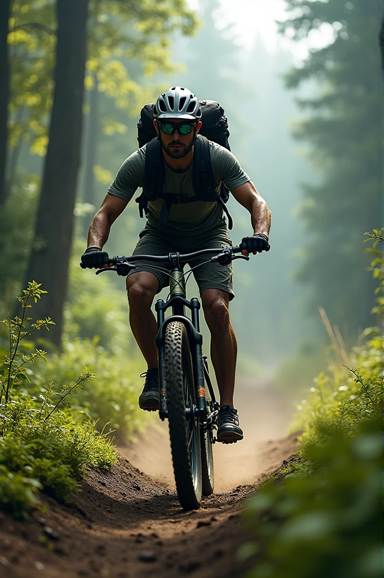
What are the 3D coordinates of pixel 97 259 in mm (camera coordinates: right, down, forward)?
(-619, -191, 7949)

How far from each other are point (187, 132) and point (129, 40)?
72.2 ft

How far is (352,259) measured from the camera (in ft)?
144

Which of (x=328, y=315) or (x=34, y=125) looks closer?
(x=34, y=125)

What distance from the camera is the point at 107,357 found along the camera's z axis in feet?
77.3

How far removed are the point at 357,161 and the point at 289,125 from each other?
543cm

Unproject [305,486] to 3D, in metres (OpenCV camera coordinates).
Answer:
(0.35, 0.60, 3.67)

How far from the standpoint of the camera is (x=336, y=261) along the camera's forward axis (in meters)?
48.2

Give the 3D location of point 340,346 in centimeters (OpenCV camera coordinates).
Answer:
(178, 69, 1446)

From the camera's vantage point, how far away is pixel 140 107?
35719mm

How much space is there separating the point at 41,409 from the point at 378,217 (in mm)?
32398

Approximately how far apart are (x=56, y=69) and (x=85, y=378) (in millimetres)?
13309

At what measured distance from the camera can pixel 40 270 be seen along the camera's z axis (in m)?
19.9

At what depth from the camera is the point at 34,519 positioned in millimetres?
5828

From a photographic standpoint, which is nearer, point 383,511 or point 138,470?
point 383,511

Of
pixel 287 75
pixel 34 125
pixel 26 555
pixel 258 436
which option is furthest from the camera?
pixel 287 75

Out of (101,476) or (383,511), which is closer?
(383,511)

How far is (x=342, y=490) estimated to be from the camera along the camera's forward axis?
3.55 m

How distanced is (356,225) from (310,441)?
36.5m

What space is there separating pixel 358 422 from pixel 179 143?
2.41 metres

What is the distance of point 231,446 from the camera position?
689 inches

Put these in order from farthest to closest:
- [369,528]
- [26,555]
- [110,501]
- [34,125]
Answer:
1. [34,125]
2. [110,501]
3. [26,555]
4. [369,528]

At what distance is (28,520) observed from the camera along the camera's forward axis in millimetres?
5703
